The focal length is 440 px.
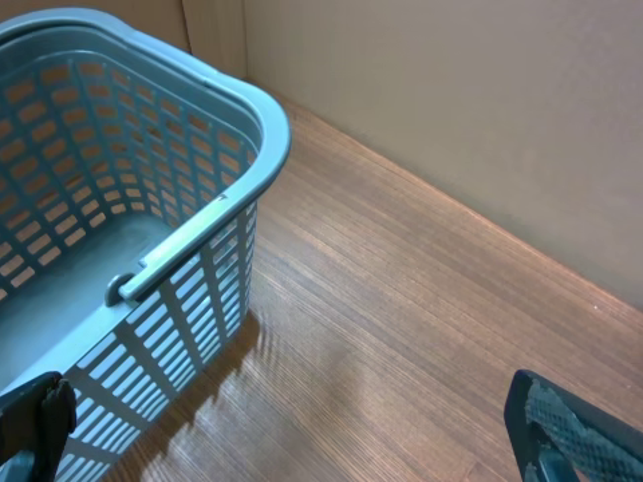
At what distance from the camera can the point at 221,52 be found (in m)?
0.721

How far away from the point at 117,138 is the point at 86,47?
0.328ft

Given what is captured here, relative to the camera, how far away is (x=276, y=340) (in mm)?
502

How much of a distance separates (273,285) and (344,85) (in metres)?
0.330

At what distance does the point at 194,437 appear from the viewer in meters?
0.435

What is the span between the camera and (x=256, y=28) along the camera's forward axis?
27.90 inches

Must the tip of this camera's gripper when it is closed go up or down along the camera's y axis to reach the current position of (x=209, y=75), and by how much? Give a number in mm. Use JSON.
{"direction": "up", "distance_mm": 160}

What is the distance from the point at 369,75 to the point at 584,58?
26.9 centimetres

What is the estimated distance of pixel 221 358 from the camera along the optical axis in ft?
1.593

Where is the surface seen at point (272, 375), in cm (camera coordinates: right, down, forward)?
(-5.5, 14.9, 47.7)

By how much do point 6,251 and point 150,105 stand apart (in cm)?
23.3

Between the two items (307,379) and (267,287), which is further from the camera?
(267,287)

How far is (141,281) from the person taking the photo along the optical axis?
218mm

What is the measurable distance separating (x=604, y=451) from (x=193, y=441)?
0.438m

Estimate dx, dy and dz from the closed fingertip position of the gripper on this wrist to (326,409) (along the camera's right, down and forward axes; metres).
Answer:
(0.012, 0.144, 0.366)

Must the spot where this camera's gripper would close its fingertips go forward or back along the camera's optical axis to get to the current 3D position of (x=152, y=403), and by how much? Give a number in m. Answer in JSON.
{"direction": "forward", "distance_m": 0.274}

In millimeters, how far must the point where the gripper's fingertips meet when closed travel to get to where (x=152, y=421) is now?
372

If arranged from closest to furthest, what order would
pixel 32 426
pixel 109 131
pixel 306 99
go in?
pixel 32 426, pixel 109 131, pixel 306 99

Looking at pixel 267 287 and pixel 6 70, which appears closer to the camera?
pixel 6 70

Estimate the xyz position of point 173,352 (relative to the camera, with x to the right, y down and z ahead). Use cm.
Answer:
(-11.9, 9.0, 34.0)

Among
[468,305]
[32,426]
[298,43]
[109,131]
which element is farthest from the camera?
[298,43]

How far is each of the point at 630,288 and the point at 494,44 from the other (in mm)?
341

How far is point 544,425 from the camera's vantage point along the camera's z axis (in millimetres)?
84

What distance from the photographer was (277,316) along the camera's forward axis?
1.706 ft

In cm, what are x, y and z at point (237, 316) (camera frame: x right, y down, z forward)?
(-8.6, 7.7, 43.9)

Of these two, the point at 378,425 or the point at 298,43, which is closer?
the point at 378,425

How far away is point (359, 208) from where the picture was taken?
625 millimetres
